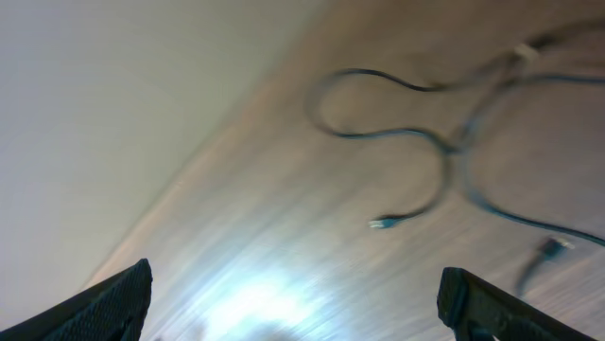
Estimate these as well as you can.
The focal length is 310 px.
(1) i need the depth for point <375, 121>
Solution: About 0.460 m
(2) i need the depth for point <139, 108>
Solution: About 0.491 m
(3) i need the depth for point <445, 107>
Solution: About 0.413 m
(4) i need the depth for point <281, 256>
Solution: About 0.504 m
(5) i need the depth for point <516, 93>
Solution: About 0.374 m
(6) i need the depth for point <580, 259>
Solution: About 0.322 m
